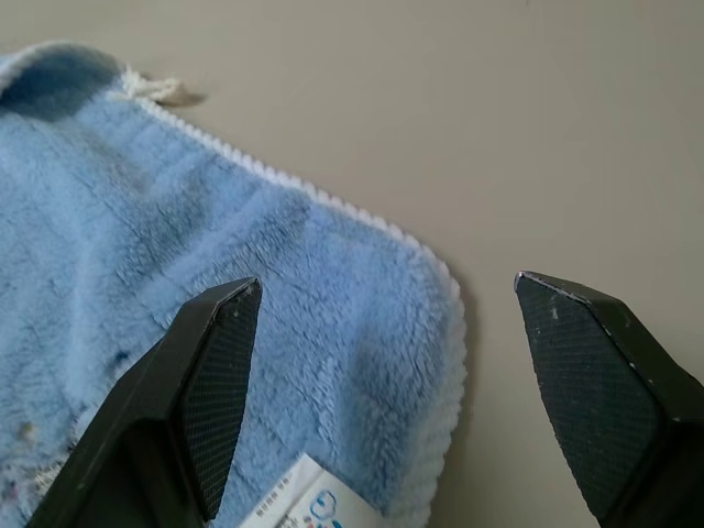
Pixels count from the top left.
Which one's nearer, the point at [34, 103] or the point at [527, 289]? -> point at [527, 289]
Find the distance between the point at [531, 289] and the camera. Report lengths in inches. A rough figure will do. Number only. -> 4
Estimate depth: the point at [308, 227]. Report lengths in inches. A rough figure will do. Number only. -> 6
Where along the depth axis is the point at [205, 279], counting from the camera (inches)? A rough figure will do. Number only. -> 5
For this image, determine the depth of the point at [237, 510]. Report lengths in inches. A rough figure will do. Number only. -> 4
